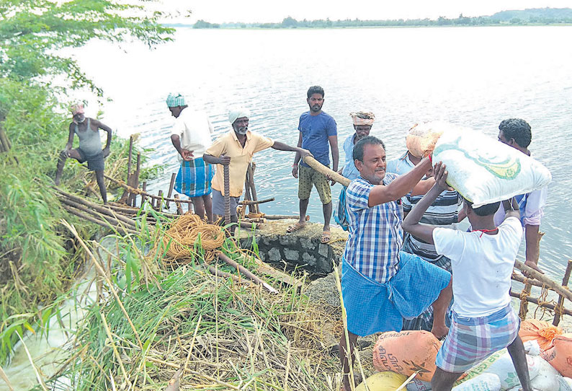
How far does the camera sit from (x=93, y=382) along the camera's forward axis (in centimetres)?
255

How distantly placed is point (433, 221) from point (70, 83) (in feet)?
26.7

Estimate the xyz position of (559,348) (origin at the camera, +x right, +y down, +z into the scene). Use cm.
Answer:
(166, 93, 264)

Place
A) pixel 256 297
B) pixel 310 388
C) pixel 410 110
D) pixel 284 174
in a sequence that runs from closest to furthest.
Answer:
pixel 310 388
pixel 256 297
pixel 284 174
pixel 410 110

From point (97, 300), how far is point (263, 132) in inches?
432

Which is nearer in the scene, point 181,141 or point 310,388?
point 310,388

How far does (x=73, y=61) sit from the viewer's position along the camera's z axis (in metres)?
8.48

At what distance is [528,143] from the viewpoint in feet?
10.3

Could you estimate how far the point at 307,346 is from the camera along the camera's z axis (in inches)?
130

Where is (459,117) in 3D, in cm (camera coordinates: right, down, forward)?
(578, -258, 1452)

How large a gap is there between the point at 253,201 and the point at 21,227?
281 cm

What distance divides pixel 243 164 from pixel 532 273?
9.18 ft

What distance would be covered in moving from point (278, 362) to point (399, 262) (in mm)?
978

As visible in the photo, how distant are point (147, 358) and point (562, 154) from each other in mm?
11345

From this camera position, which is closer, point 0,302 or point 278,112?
point 0,302

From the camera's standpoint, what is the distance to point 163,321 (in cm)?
286

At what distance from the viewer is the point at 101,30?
339 inches

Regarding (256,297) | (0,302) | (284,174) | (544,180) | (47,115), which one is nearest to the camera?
(544,180)

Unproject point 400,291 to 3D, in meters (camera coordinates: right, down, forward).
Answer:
(0.72, 0.60, 2.72)

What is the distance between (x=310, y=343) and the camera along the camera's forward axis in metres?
3.33

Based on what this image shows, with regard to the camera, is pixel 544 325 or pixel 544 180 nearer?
pixel 544 180

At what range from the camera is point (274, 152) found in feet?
42.2

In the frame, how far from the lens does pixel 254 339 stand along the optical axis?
2795 millimetres
